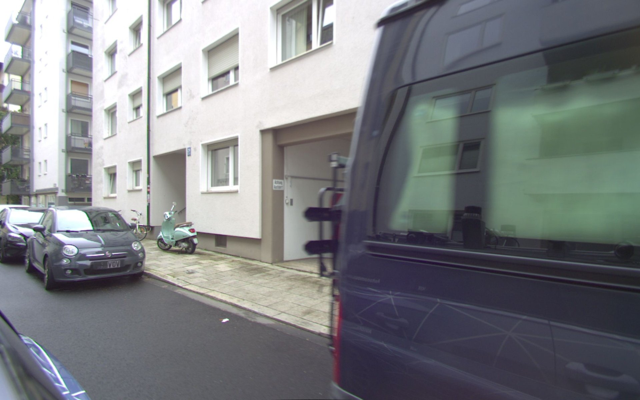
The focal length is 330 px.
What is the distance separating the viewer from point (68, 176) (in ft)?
75.4

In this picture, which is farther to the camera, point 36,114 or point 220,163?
point 36,114

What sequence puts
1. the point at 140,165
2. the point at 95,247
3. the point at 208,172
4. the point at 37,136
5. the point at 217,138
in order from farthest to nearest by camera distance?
1. the point at 37,136
2. the point at 140,165
3. the point at 208,172
4. the point at 217,138
5. the point at 95,247

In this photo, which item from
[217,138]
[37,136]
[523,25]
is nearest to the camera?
[523,25]

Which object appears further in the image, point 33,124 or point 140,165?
point 33,124

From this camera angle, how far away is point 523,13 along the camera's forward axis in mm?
1021

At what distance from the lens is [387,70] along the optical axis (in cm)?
130

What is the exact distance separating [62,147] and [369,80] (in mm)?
28615

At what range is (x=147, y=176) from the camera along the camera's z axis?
41.3 feet

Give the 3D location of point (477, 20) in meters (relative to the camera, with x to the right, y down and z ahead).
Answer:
(0.54, -0.58, 1.12)

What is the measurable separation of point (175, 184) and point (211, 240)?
454 cm

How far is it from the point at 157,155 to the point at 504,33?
1289 cm

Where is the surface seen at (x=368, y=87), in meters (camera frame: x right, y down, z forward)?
(0.22, -0.44, 1.36)

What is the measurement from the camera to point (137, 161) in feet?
44.6

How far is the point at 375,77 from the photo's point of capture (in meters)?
1.34

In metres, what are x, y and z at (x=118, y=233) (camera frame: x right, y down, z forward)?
(-4.00, 0.69, 6.76)

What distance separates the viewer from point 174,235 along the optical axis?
9908mm

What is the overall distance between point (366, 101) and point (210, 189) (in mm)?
9381

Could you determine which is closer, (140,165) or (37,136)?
(140,165)

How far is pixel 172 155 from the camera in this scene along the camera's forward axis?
13078 mm

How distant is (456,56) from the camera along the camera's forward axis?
3.73ft

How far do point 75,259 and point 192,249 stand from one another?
3.50 meters

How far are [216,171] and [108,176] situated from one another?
9617 millimetres
